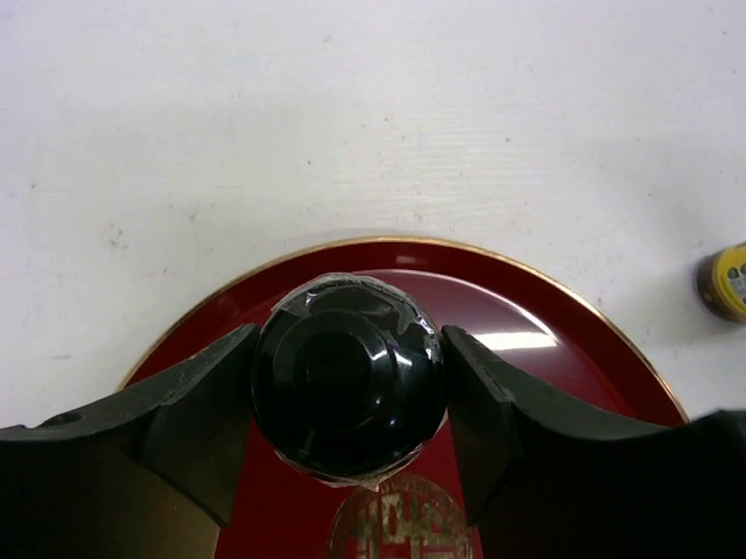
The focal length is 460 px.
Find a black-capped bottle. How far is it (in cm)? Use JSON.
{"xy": [347, 375], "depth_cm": 10.8}
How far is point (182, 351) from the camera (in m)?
0.22
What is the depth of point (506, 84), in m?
0.29
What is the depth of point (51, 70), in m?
0.27
